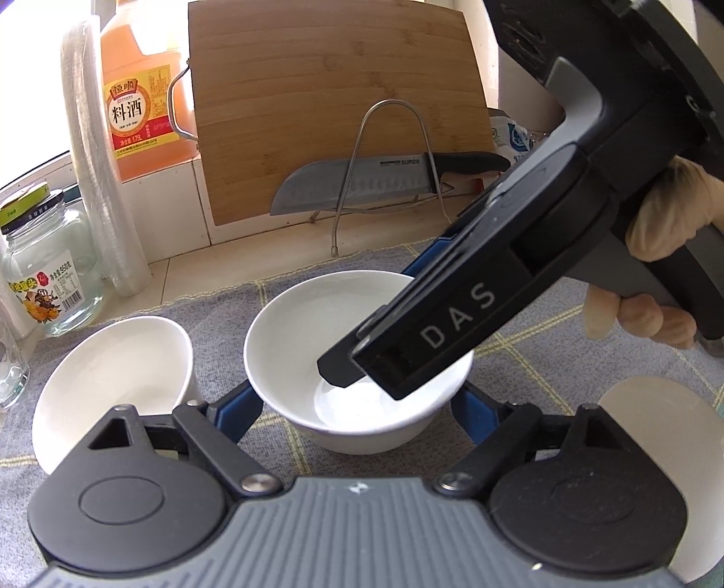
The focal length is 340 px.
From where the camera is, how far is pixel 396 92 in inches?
12.44

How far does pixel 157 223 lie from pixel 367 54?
0.993 feet

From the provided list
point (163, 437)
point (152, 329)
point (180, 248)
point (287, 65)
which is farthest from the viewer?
point (180, 248)

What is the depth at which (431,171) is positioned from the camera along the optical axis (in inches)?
13.46

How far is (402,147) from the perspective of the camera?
0.33 m

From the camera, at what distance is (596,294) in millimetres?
103

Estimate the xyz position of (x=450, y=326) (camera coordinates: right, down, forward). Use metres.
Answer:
(0.022, 0.006, 0.079)

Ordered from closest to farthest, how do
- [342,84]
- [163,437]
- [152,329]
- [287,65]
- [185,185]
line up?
[163,437]
[152,329]
[287,65]
[342,84]
[185,185]

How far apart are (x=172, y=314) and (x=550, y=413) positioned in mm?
295

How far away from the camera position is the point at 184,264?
346 millimetres

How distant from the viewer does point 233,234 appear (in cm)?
38.4

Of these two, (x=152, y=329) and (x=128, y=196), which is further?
(x=128, y=196)

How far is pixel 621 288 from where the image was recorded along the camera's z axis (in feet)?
0.30

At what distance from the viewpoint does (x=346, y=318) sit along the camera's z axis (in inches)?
8.00

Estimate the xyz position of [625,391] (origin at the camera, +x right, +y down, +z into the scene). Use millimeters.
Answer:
(145, 47, 136)

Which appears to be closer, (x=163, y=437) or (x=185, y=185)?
(x=163, y=437)

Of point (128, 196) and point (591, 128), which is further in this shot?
point (128, 196)

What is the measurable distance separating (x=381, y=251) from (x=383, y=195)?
0.06 metres

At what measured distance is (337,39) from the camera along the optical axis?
27.5 cm

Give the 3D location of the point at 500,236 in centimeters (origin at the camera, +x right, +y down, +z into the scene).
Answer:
(3.1, -1.5, 6.8)

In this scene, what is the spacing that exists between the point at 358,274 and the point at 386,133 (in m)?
0.20

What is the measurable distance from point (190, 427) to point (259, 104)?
292 mm
